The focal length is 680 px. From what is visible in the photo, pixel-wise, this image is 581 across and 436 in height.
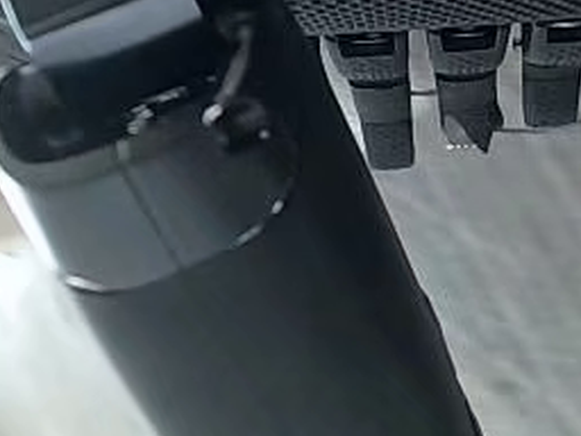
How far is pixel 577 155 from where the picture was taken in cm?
67.9

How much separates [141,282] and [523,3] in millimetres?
70

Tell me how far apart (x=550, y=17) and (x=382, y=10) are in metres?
0.032

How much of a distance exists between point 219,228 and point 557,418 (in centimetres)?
79.8

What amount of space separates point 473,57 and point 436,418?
0.317 ft

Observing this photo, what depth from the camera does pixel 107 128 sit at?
73 mm

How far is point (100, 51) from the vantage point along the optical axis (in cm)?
7.2

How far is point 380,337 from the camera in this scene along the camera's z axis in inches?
3.46

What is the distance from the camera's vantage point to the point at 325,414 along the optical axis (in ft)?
0.283

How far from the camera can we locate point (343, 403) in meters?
0.087

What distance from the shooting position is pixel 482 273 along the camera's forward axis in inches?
31.74

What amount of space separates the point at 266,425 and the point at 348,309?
17 millimetres

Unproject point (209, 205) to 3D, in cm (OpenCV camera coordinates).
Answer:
(-0.8, -0.1, 7.3)

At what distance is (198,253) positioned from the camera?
0.245 feet

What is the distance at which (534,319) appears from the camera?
763 millimetres

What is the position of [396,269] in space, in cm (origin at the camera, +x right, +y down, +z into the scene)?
(1.4, 0.7, 9.1)

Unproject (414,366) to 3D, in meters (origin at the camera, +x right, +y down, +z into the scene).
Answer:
(0.017, 0.020, 0.092)
